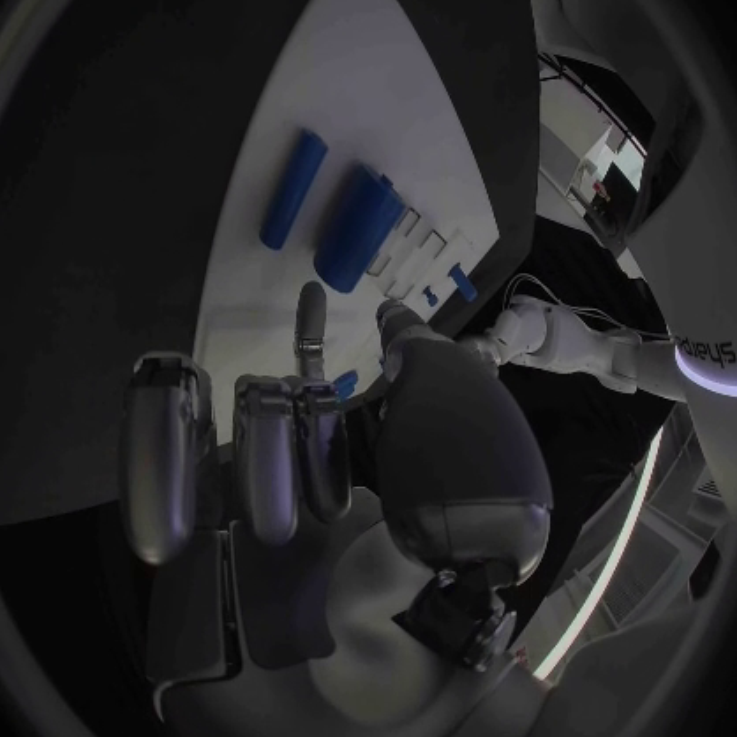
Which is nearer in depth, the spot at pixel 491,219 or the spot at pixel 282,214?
the spot at pixel 282,214
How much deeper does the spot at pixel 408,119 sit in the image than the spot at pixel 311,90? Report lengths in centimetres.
3.6 cm
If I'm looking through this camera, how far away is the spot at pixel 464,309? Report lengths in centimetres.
56.5 cm
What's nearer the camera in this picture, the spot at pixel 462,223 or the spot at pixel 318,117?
the spot at pixel 318,117
